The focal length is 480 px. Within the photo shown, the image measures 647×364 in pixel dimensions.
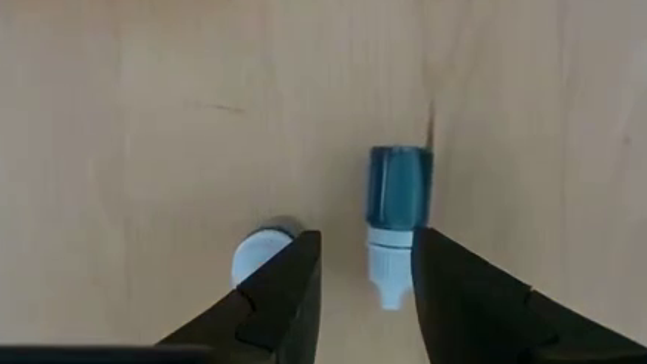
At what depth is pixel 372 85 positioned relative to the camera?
0.148 meters

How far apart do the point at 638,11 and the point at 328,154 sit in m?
0.107

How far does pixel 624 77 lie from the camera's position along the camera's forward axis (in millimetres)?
146

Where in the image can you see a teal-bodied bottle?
[396, 200]

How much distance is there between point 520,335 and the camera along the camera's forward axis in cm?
6.2

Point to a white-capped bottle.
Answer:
[260, 255]

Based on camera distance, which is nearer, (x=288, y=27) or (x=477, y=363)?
(x=477, y=363)

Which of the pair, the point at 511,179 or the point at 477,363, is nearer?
the point at 477,363

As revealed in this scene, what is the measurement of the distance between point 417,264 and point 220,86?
0.264 feet

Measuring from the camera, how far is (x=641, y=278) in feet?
0.487

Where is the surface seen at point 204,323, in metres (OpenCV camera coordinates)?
(-0.016, 0.019, 0.064)

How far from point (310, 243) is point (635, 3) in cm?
13.0

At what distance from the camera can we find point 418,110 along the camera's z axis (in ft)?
0.484

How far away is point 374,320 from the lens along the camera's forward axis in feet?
0.493

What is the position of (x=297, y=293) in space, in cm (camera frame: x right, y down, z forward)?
(-0.4, 1.7, 7.3)

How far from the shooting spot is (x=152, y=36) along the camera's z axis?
14.8 cm

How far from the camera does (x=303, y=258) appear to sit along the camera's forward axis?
0.088 m

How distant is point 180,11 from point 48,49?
0.143ft
